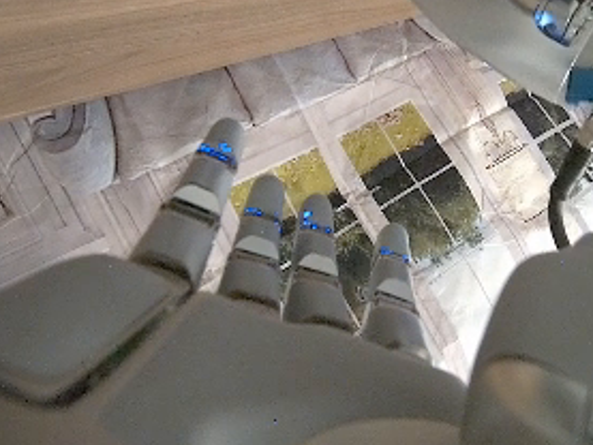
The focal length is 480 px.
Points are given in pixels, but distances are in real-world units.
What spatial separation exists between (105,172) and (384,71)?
1.450 feet

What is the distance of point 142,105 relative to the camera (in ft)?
2.284

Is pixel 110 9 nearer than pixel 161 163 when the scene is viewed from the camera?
Yes

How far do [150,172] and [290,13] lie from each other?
27.0 cm

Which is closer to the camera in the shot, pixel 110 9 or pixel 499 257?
pixel 110 9

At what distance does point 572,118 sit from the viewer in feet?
2.878

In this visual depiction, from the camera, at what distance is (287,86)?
748mm

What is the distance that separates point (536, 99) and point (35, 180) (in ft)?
2.696

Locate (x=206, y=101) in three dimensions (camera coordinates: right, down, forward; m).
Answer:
(-0.120, -0.160, 0.716)

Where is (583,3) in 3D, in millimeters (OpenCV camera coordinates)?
(132, -94, 198)

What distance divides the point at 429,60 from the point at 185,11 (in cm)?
44.1

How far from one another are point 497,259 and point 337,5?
432 mm

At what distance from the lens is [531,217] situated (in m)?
0.750

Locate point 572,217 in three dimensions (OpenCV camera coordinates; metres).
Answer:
(0.493, -0.009, 0.771)

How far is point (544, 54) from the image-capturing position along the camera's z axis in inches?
8.44

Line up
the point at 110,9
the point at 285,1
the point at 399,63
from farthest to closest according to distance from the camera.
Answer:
the point at 399,63, the point at 285,1, the point at 110,9

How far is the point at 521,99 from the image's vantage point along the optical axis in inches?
33.21

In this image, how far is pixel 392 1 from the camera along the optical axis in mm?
739

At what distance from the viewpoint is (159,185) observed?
26.96 inches

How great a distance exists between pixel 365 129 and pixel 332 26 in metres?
0.154

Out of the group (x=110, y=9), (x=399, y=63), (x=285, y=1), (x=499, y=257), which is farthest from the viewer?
(x=399, y=63)

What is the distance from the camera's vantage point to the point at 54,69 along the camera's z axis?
1.863ft

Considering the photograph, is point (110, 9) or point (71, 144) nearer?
point (110, 9)
